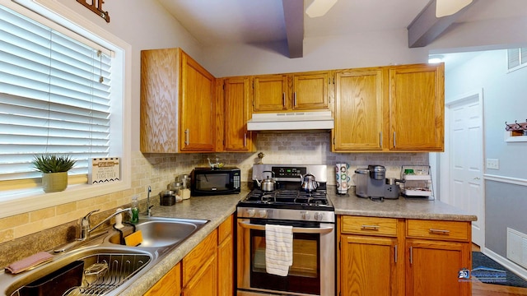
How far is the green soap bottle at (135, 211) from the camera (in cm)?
142.8
